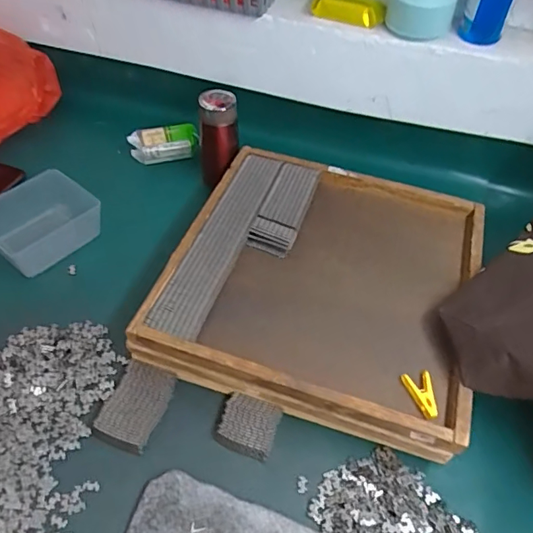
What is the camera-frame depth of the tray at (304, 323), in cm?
67.4
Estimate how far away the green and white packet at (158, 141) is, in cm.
88.6
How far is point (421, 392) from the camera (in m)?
0.533
